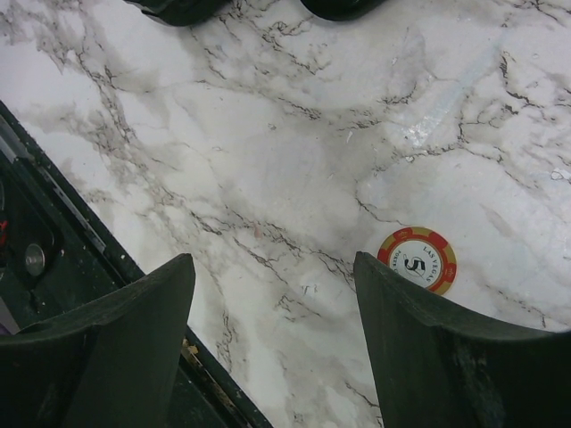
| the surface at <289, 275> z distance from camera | 218 mm. |
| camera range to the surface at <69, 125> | 309 mm. |
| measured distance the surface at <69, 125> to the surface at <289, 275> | 246 mm. |
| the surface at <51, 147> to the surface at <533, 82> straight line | 370 mm. |
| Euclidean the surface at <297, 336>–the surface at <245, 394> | 59 mm. |
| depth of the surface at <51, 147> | 321 mm. |
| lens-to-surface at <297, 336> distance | 216 mm. |
